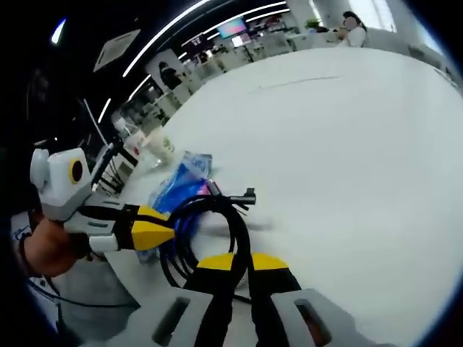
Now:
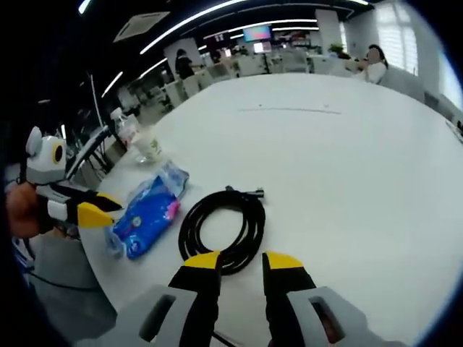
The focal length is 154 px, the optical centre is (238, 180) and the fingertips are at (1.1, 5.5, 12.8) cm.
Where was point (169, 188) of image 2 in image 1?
[195, 174]
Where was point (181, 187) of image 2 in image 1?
[207, 170]
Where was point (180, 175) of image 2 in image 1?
[203, 159]
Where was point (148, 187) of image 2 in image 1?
[172, 181]
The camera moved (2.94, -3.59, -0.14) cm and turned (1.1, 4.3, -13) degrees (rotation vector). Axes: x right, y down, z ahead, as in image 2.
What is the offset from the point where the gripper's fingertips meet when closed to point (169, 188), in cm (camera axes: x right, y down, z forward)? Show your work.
In image 1: (195, 174)
Lens distortion: too large to triangulate
Depth by eye: about 25.2 cm
Right of the camera: about -12.0 cm
Down from the camera: about 1.5 cm
From the fingertips = (right, down, depth) - fingertips = (-12.0, 1.5, 25.2) - (1.1, 5.5, 12.8) = (-13.1, -4.0, 12.4) cm
Between the fingers? no
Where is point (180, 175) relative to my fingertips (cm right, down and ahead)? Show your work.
In image 1: (203, 159)
Lens distortion: small
Corrected for the turn = (203, 159) rotated by (-1.1, -4.3, 13) degrees = (196, 153)
Parallax in y = 153 - 175 = -22 px
Pixels from centre = 153 - 180 = -27 px
Depth = (focal length * move down - pixels from centre * move ahead) / parallax = (154 * (-3.59) - (-27) * (-0.14)) / (-22) = (-552.86 - 3.78) / (-22) = -556.64 / (-22) = 25.3 cm
Right of the camera: about -10.0 cm
Down from the camera: about -0.9 cm
From the fingertips = (right, down, depth) - fingertips = (-10.0, -0.9, 25.3) - (1.1, 5.5, 12.8) = (-11.1, -6.4, 12.5) cm
Between the fingers? no
